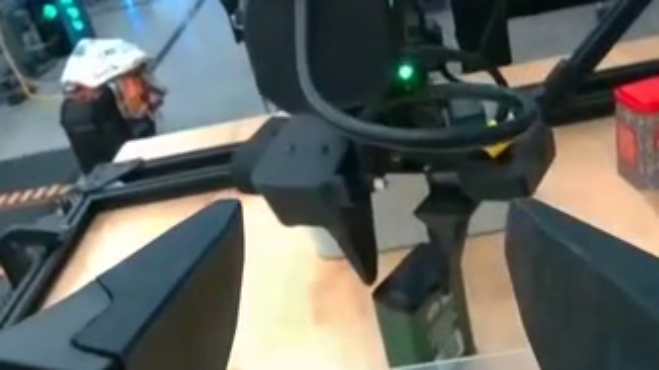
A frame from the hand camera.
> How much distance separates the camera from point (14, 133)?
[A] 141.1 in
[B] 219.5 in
A
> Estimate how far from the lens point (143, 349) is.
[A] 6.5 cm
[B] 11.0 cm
A
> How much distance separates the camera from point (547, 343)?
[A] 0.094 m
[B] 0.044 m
A
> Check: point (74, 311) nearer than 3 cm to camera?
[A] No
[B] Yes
A
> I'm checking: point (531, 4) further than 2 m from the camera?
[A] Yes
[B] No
B
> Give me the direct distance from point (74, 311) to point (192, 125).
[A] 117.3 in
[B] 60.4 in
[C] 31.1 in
A
